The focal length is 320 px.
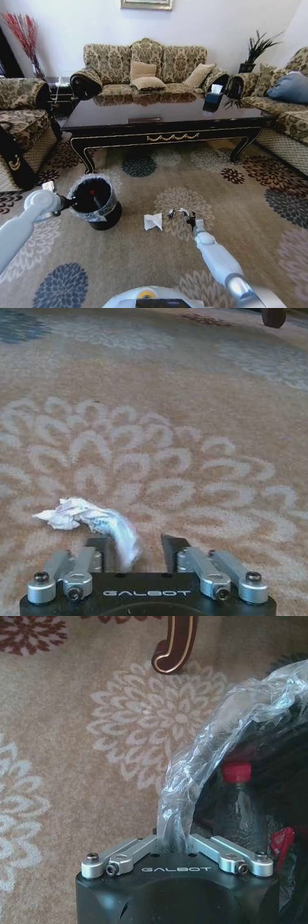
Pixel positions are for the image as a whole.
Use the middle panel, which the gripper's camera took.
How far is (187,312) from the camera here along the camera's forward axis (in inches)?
51.72

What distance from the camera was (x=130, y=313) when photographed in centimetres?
105.0

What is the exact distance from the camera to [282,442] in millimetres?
434

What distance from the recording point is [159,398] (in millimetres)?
478

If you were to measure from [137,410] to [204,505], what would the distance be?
0.614 ft

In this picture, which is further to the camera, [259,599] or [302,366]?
[302,366]

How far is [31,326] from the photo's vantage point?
0.687m

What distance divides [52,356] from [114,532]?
0.433 m

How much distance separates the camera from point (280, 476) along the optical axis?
357mm

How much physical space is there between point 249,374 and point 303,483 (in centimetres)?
38.8

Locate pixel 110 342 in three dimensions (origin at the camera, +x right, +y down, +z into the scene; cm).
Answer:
(-9.6, -26.1, 69.5)

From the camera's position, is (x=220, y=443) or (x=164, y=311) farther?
(x=164, y=311)

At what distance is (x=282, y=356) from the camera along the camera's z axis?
0.898m

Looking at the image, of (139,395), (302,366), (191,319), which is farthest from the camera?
(191,319)

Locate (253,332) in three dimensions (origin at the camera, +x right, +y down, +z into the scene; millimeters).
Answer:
(349, -456, 1172)

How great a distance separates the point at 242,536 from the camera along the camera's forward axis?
10.41 inches

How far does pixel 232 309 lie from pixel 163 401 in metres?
1.446

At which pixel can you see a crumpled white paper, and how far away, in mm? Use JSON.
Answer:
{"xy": [87, 519], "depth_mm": 229}
